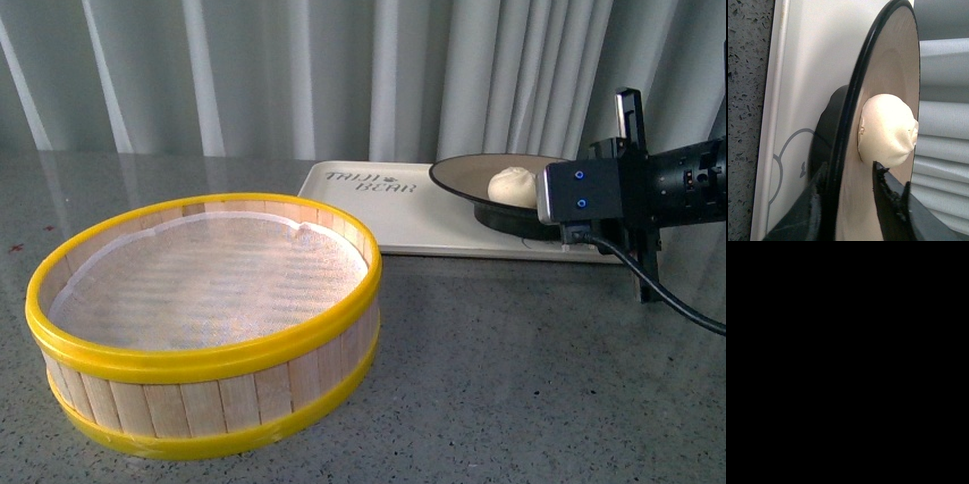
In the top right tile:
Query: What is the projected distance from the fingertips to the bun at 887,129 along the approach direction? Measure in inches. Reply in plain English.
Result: The along-axis distance from the fingertips to the bun at 887,129 works out to 1.5 inches.
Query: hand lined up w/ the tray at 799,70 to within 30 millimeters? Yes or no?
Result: no
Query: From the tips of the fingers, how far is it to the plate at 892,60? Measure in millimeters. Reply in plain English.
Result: The plate at 892,60 sits 103 millimeters from the gripper's fingertips.
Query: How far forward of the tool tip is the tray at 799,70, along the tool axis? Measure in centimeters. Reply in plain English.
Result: The approach depth from the fingertips to the tray at 799,70 is about 4.8 centimeters.
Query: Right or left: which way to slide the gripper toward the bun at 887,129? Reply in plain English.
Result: Relative to my fingers, the bun at 887,129 is on my right.
